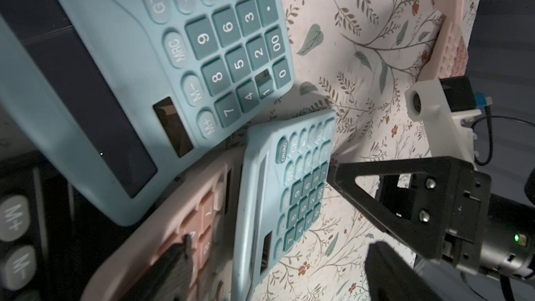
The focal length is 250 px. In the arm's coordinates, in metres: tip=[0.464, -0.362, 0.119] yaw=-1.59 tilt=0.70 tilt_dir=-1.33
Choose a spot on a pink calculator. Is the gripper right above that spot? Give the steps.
Pink calculator: pixel (198, 211)
Where the gripper would land: (216, 192)
Gap right in the picture: about -0.014 m
Gap up in the picture: about 0.003 m
Picture right, in the arm's axes = (cos(yaw), sin(yaw)) = (cos(-1.59), sin(-1.59)) = (-0.019, -1.000)
Picture up, in the arm's axes = (-sin(yaw), cos(yaw)) = (1.000, -0.019)
Move = gap right * picture right + gap up * picture up = -0.014 * (-0.019, -1.000) + 0.003 * (1.000, -0.019) = (0.003, 0.014) m
Goal = tip + move = (0.464, -0.362) + (0.003, 0.014) = (0.467, -0.348) m
Length of the move = sqrt(0.003^2 + 0.014^2) = 0.014 m
Lined up (within 0.02 m)? 0.014 < 0.02, so yes
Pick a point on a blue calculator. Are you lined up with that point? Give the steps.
Blue calculator: pixel (289, 148)
Where the gripper would land: (216, 192)
Gap right in the picture: about 0.060 m
Gap up in the picture: about 0.003 m
Picture right, in the arm's axes = (cos(yaw), sin(yaw)) = (cos(-1.59), sin(-1.59)) = (-0.019, -1.000)
Picture up, in the arm's axes = (-sin(yaw), cos(yaw)) = (1.000, -0.019)
Move = gap right * picture right + gap up * picture up = 0.060 * (-0.019, -1.000) + 0.003 * (1.000, -0.019) = (0.002, -0.060) m
Goal = tip + move = (0.464, -0.362) + (0.002, -0.060) = (0.466, -0.422) m
Length of the move = sqrt(0.002^2 + (-0.060)^2) = 0.060 m
Lined up (within 0.02 m)? 0.060 >= 0.02, so no
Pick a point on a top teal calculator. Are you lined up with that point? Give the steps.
Top teal calculator: pixel (109, 8)
Where the gripper would land: (216, 192)
Gap right in the picture: about -0.032 m
Gap up in the picture: about 0.085 m
Picture right, in the arm's axes = (cos(yaw), sin(yaw)) = (cos(-1.59), sin(-1.59)) = (-0.019, -1.000)
Picture up, in the arm's axes = (-sin(yaw), cos(yaw)) = (1.000, -0.019)
Move = gap right * picture right + gap up * picture up = -0.032 * (-0.019, -1.000) + 0.085 * (1.000, -0.019) = (0.086, 0.030) m
Goal = tip + move = (0.464, -0.362) + (0.086, 0.030) = (0.550, -0.332) m
Length of the move = sqrt(0.086^2 + 0.030^2) = 0.091 m
Lined up (within 0.02 m)? 0.091 >= 0.02, so no
